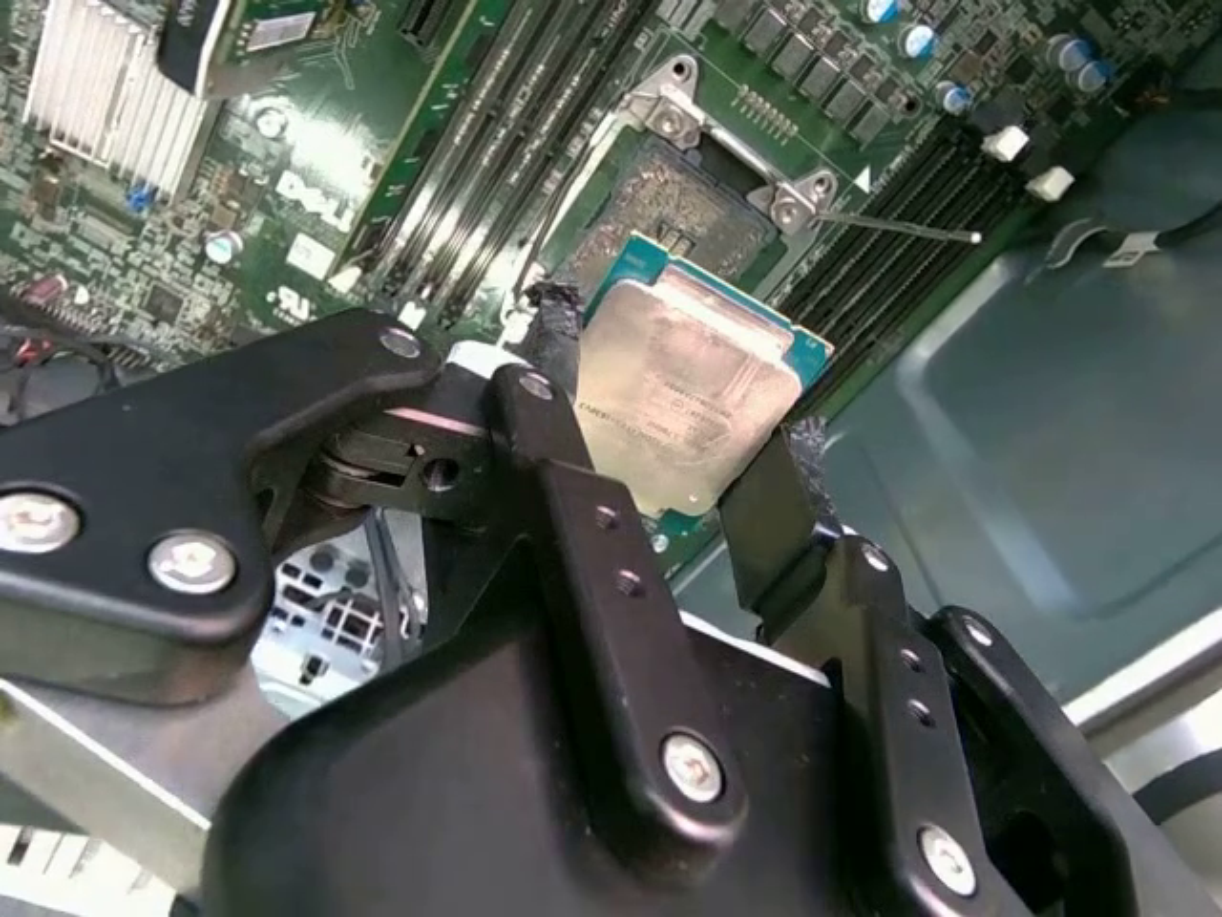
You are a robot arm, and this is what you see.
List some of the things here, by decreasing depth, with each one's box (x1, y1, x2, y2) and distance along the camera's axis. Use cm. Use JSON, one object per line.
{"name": "metal CPU socket", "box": [558, 139, 775, 298], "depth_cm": 23.6}
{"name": "green motherboard", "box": [0, 0, 1220, 407], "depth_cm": 23.6}
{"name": "silver metal heatsink", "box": [23, 0, 206, 199], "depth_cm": 21.6}
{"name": "black memory slot", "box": [422, 0, 601, 288], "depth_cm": 21.5}
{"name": "black memory slot", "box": [443, 0, 659, 323], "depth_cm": 21.2}

